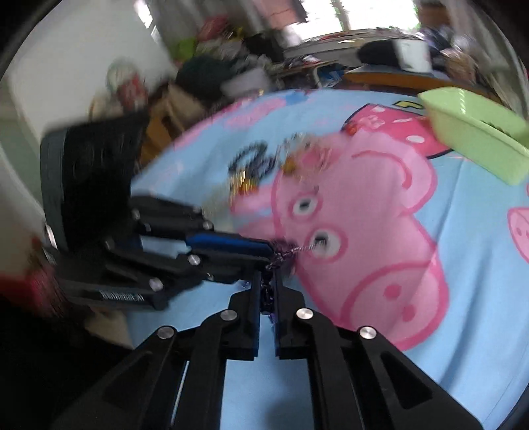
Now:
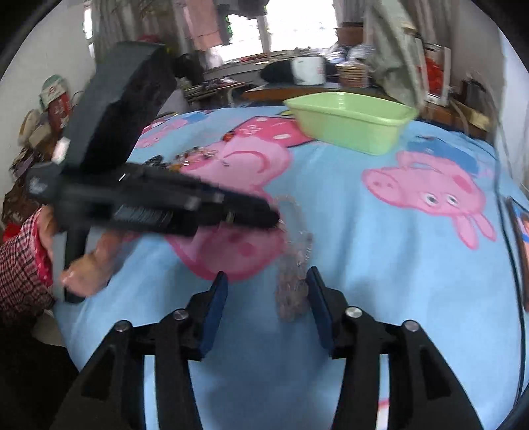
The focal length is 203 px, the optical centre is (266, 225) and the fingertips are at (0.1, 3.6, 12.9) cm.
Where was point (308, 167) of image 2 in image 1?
[458, 194]
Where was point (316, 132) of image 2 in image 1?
[455, 142]
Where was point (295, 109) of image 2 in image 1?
[432, 108]
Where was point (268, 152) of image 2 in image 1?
[407, 160]
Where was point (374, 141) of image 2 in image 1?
[514, 170]
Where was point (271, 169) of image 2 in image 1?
[418, 187]
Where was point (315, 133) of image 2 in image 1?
[453, 143]
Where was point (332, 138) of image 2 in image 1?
[471, 154]
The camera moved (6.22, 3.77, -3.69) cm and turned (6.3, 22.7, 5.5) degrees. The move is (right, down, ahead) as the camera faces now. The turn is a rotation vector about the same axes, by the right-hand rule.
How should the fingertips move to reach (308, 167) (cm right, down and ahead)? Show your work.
Match in image 1: (458, 194)
Lens distortion: too large to triangulate
Depth ~ 20.9 cm
Right of the camera ~ 4.5 cm
Down from the camera ~ -6.2 cm
Offset = (right, down, depth) - fingertips = (4.5, -6.2, 20.9) - (0.1, 3.6, 12.9) = (4.4, -9.8, 8.0) cm
If I closed now, would that point be between the fingertips? no
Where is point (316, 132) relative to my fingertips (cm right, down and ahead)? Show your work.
Match in image 1: (455, 142)
Lens distortion: too large to triangulate
Depth ~ 24.9 cm
Right of the camera ~ 6.8 cm
Down from the camera ~ -12.7 cm
Offset = (right, down, depth) - fingertips = (6.8, -12.7, 24.9) - (0.1, 3.6, 12.9) = (6.7, -16.3, 12.0) cm
If I closed now, would that point be between the fingertips? no
